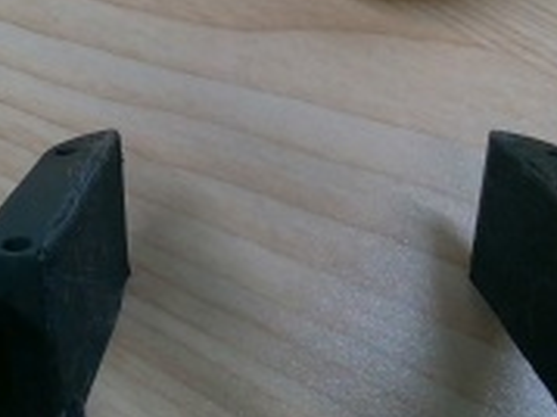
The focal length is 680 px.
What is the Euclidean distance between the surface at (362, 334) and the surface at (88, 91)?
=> 64 mm
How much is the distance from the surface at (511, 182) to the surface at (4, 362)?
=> 62 mm
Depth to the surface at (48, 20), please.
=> 127 mm
